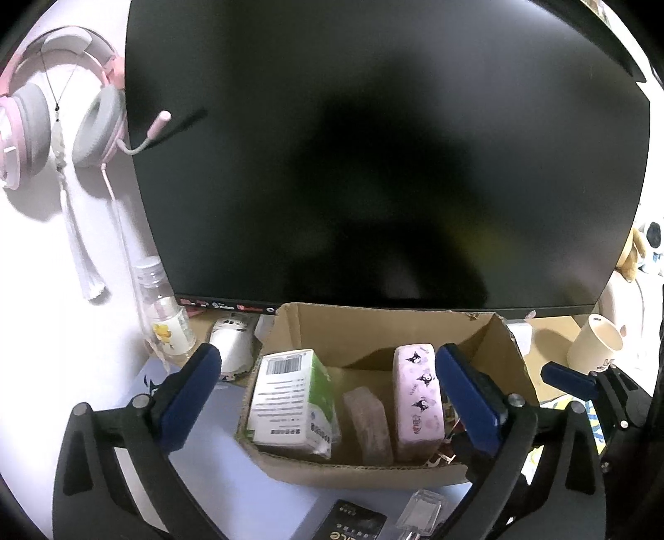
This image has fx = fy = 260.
1. Tell me the distance between pixel (357, 456) and the pink pack at pixel (417, 395). In cm, please.
8.9
2. Can you tell how far the green carton is from the camera, in cm?
15.5
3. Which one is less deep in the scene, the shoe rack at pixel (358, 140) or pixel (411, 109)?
Not in view
4. Next, the distance between the monitor at pixel (374, 146) and pixel (391, 77). In cm, please.
5.4
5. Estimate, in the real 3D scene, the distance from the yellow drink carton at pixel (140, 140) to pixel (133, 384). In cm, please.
Not in view
6. please estimate depth for the box at pixel (374, 332)
In cm, please.
25.9
